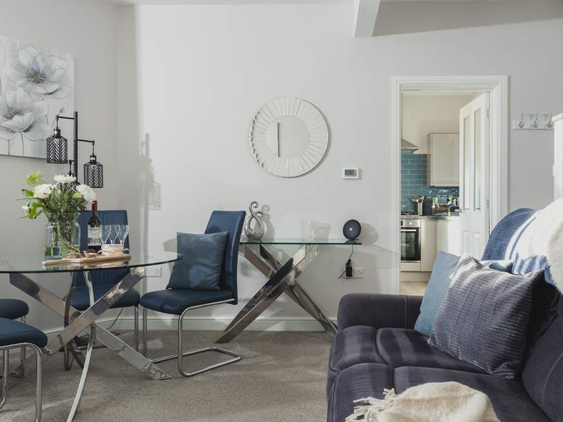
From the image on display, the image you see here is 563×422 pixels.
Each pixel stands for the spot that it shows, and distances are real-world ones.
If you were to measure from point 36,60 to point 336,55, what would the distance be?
2.24 metres

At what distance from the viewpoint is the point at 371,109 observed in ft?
13.9

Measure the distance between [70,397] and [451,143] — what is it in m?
5.87

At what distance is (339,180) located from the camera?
426cm

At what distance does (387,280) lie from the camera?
14.0 feet

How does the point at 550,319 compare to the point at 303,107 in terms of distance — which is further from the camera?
the point at 303,107

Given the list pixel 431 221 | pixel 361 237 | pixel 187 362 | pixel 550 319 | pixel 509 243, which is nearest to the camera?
pixel 550 319

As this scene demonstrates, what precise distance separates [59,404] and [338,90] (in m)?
2.96

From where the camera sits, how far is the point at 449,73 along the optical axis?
416 centimetres

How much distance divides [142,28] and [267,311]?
101 inches

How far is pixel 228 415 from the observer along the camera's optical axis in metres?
2.49

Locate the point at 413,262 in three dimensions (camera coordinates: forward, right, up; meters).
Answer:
(6.73, 1.73, -0.68)

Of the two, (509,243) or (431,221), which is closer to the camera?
(509,243)

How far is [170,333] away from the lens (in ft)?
14.0

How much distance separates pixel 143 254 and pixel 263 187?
1.40 m

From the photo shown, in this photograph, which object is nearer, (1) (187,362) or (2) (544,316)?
(2) (544,316)

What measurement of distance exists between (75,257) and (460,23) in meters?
3.37

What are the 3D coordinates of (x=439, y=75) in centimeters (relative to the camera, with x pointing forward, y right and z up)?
(416, 129, 111)

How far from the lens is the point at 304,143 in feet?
14.1

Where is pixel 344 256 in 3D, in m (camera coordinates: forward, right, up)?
(4.31, 0.52, -0.38)

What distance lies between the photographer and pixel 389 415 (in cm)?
120

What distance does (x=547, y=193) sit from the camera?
4.12 m

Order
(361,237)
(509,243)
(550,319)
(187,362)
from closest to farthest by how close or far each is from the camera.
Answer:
(550,319)
(509,243)
(187,362)
(361,237)
